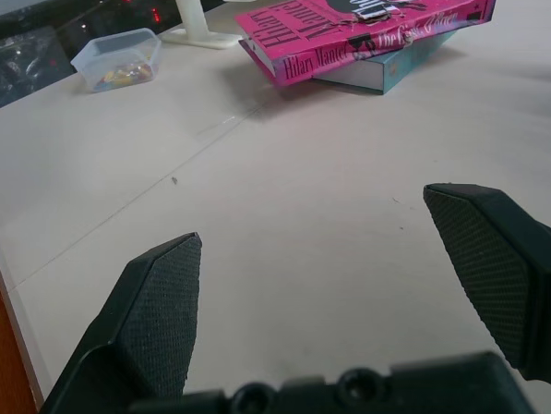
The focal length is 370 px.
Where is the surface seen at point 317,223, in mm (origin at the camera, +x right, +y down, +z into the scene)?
(26, 10, 231)

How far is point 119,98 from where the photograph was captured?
17.86 inches

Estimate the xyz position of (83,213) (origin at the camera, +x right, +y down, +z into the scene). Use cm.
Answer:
(-15.8, 0.6, 29.7)

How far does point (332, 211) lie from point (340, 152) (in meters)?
0.070

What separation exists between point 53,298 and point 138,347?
0.693 feet

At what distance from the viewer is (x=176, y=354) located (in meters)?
0.079

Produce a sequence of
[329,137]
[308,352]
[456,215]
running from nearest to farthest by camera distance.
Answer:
[456,215], [308,352], [329,137]

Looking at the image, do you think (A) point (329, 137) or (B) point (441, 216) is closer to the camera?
(B) point (441, 216)

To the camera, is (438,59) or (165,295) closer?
(165,295)

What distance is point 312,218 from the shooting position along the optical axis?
234mm

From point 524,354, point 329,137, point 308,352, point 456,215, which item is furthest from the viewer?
point 329,137

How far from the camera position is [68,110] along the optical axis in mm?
460

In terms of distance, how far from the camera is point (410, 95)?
0.347m

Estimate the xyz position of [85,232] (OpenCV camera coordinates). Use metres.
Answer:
(-0.147, 0.020, 0.279)

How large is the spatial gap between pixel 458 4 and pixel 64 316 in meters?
0.417

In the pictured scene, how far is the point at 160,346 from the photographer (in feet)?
0.239

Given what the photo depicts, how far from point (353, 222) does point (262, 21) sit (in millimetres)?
286

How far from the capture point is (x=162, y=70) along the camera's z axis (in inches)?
19.57

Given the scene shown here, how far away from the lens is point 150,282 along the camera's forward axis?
0.242 ft

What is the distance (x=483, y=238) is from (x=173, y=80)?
0.458 meters

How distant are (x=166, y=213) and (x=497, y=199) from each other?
237mm

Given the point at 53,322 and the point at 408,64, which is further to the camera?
the point at 408,64

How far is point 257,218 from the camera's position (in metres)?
0.240
